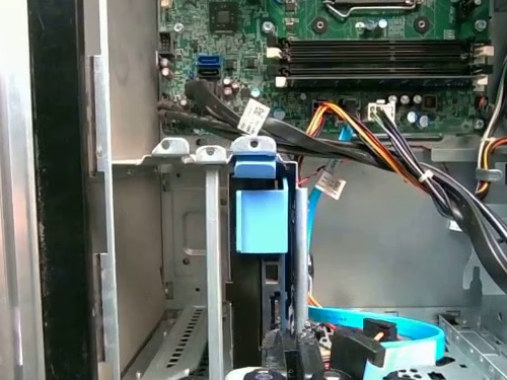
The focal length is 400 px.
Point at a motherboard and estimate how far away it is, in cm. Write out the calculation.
Location: (368, 28)
Edges: (159, 40), (489, 40)
Span in the image = 489 - 159 = 330 px
Real span ~ 24.0 cm
Distance from the camera = focal length * real span / span in the image = 400 * 24.0 / 330 = 29.1 cm
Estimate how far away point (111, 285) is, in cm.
15.7
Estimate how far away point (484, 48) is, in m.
0.277
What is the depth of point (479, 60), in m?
0.288
